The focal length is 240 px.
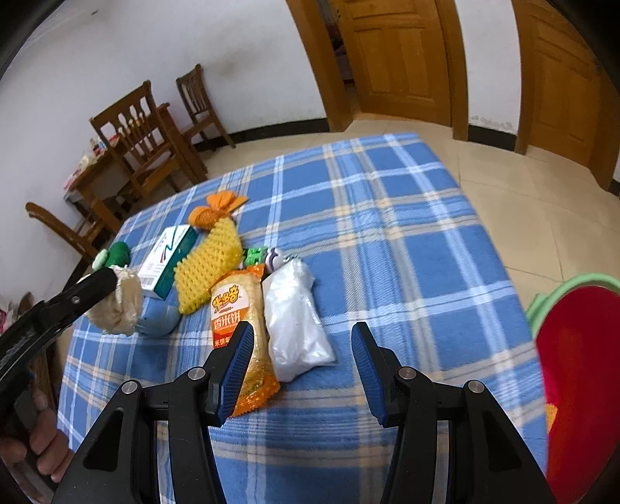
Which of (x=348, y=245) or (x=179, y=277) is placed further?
(x=179, y=277)

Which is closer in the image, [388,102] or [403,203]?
[403,203]

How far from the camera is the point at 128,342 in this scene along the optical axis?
0.643 feet

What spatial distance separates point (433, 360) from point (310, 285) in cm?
9.2

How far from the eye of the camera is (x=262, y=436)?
0.383ft

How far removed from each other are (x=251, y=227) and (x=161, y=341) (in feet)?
0.472

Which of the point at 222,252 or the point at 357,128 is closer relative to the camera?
the point at 222,252

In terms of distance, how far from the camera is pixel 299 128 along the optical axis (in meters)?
1.686

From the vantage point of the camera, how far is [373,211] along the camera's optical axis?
0.648ft

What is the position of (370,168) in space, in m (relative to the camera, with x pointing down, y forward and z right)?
(-0.104, 0.238, 0.071)

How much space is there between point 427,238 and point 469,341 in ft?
0.276

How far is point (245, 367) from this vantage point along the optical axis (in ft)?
0.324

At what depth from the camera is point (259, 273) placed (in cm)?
17.2

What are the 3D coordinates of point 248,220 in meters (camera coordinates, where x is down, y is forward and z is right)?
(-0.048, 0.246, -0.059)

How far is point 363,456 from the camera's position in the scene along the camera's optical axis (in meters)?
0.095

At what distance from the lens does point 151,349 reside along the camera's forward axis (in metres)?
0.182

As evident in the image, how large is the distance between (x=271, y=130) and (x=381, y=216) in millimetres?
1977
